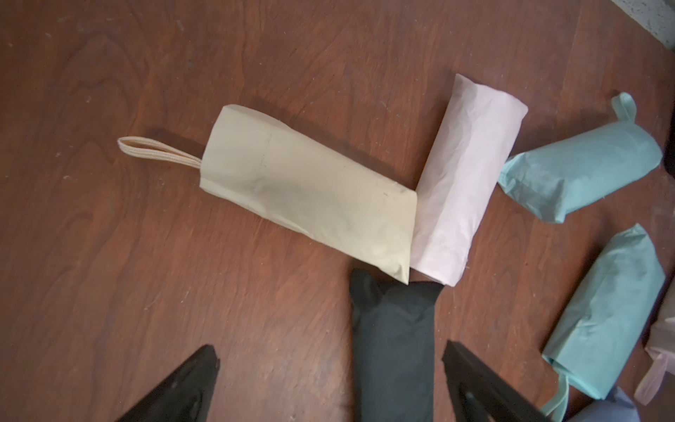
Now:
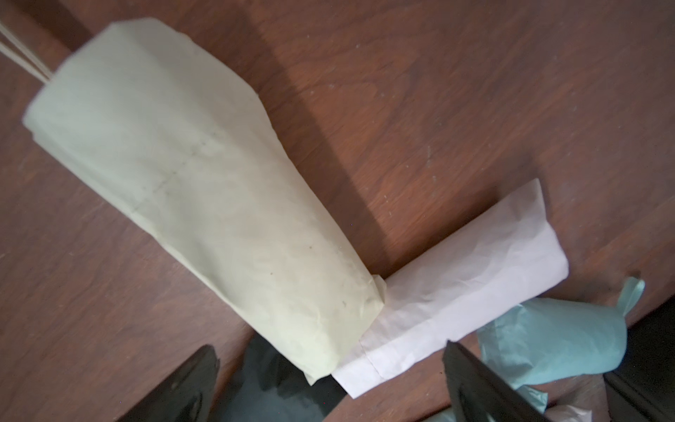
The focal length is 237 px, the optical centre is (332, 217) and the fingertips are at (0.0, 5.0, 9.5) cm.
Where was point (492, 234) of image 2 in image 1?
[453, 115]
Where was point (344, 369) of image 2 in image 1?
[422, 260]
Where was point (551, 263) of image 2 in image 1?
[501, 101]
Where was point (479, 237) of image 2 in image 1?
[447, 124]
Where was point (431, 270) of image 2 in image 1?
[434, 162]
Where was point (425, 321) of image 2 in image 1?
[451, 188]
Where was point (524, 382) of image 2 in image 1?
[572, 206]
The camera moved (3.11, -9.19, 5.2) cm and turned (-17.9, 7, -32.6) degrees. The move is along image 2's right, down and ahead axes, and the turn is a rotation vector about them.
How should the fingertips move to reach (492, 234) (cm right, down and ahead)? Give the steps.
In image 1: (453, 115)
Lens distortion: small, but non-square pixels can throw off triangulation
Depth by eye ~ 14.6 cm
Right of the camera = (x - centre x) * depth / focal length = (492 - 332) * 14.6 / 237 = 9.9 cm
Down from the camera = (y - centre y) * depth / focal length = (234 - 217) * 14.6 / 237 = 1.0 cm
From the fingertips = (right, down, depth) - fingertips = (9.9, 1.0, 14.6) - (0.0, 5.0, 9.5) = (9.9, -4.0, 5.1) cm
Would the fingertips close on that exact spot? no
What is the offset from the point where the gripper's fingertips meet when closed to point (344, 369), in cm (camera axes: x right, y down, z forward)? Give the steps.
In image 1: (422, 260)
Lens distortion: small
Without the rotation = (422, 260) rotated by (17.9, -7, 32.6) degrees = (374, 220)
Parallax in y = 220 - 369 = -149 px
Pixels from centre = 220 - 217 = 3 px
Depth = (focal length * move down - pixels from centre * move ahead) / parallax = (237 * (-9.19) - 3 * 5.2) / (-149) = (-2178.03 - 15.6) / (-149) = -2193.63 / (-149) = 14.7 cm
Right of the camera ~ 0.7 cm
Down from the camera ~ 8.8 cm
From the fingertips = (right, down, depth) - fingertips = (0.7, 8.8, 14.7) - (0.0, 5.0, 9.5) = (0.7, 3.8, 5.2) cm
Would the fingertips close on that exact spot? no
